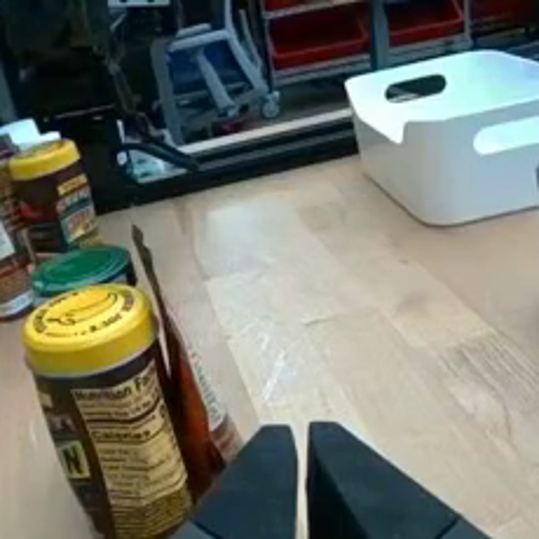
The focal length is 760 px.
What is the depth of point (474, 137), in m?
0.515
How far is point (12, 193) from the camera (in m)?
0.541
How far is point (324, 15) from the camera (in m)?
3.790
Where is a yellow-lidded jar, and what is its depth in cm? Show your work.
Location: (92, 331)
Edges: (54, 443), (167, 411)
Apparent span = sqrt((167 - 54)^2 + (443 - 411)^2) = 117 px
Real span: about 4.4 cm
Distance from the camera = focal length * real span / apparent span = 760 * 4.4 / 117 = 28.6 cm
